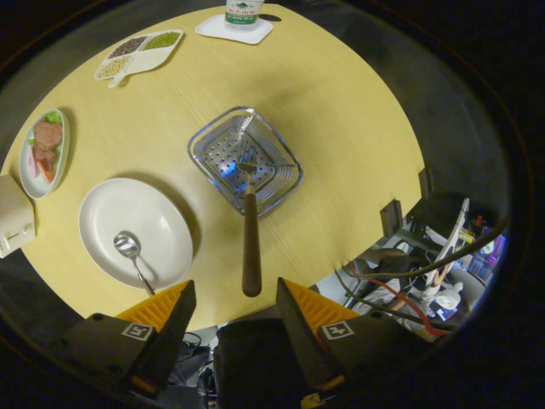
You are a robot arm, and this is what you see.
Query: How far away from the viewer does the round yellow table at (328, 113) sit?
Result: 10.9 in.
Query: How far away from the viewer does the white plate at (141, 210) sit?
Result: 8.9 in.
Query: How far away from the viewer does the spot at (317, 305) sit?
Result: 3.9 in.
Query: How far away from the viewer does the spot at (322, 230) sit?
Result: 12.4 in.
